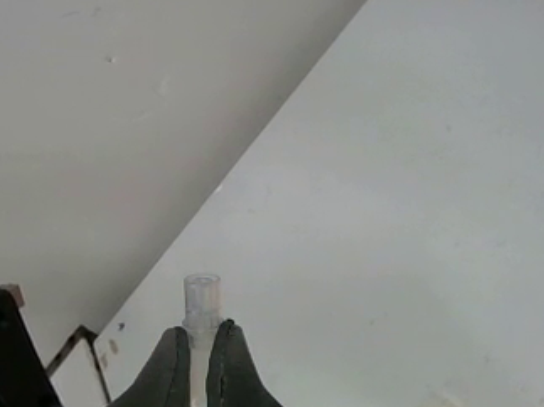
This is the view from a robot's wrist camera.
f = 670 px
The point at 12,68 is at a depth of 26.2 inches.
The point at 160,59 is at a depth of 28.1 inches.
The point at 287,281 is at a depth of 22.3 inches.
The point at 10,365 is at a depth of 7.9 inches.
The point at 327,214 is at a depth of 22.7 inches.
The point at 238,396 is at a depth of 3.8 inches.
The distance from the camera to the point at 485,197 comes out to 18.4 inches.
